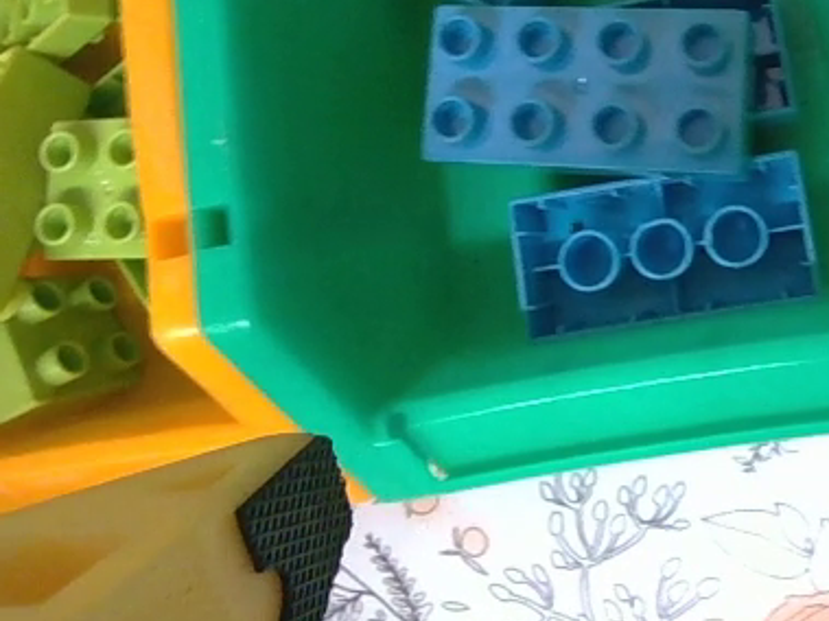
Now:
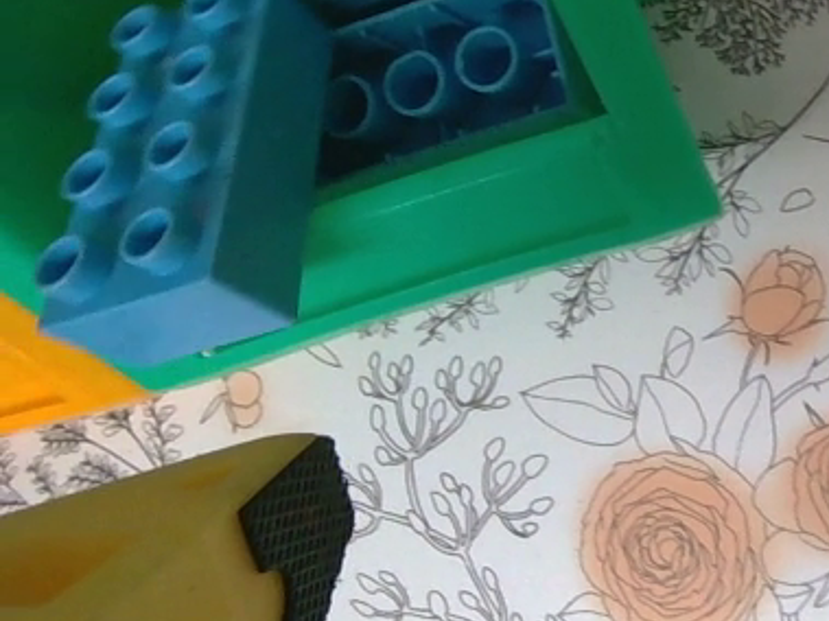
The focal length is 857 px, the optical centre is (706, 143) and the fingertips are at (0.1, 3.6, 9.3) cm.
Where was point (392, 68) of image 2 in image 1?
[640, 232]
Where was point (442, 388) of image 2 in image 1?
[624, 503]
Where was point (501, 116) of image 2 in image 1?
[746, 289]
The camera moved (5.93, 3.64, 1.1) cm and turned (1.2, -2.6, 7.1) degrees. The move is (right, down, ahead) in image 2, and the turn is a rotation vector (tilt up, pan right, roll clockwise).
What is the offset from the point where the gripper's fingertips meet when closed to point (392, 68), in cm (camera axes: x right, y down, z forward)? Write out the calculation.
In image 1: (640, 232)
Lens distortion: small
Without the rotation = (640, 232) rotated by (-1.2, 2.6, -7.1) degrees = (691, 255)
Parallax in x = 691 - 392 = 299 px
Pixels from centre = 691 - 706 = -15 px
Depth = (focal length * move right - pixels from centre * move ahead) / parallax = (857 * 5.93 - (-15) * 1.1) / 299 = (5082.01 - (-16.5)) / 299 = 5098.51 / 299 = 17.1 cm
Right of the camera = (x - centre x) * depth / focal length = (392 - 706) * 17.1 / 857 = -6.3 cm
Down from the camera = (y - centre y) * depth / focal length = (68 - 143) * 17.1 / 857 = -1.5 cm
Offset = (right, down, depth) - fingertips = (-6.3, -1.5, 17.1) - (0.1, 3.6, 9.3) = (-6.4, -5.1, 7.8) cm
Would the fingertips close on that exact spot? no
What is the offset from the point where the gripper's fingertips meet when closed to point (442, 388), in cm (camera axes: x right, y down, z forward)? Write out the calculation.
In image 1: (624, 503)
Lens distortion: small
Without the rotation = (624, 503) rotated by (-1.2, 2.6, -7.1) degrees = (709, 529)
Parallax in x = 709 - 442 = 267 px
Pixels from centre = 709 - 706 = 3 px
Depth = (focal length * move right - pixels from centre * move ahead) / parallax = (857 * 5.93 - 3 * 1.1) / 267 = (5082.01 - 3.3) / 267 = 5078.71 / 267 = 19.0 cm
Right of the camera = (x - centre x) * depth / focal length = (442 - 706) * 19.0 / 857 = -5.9 cm
Down from the camera = (y - centre y) * depth / focal length = (388 - 143) * 19.0 / 857 = 5.4 cm
Offset = (right, down, depth) - fingertips = (-5.9, 5.4, 19.0) - (0.1, 3.6, 9.3) = (-6.0, 1.8, 9.7) cm
Would the fingertips close on that exact spot? no
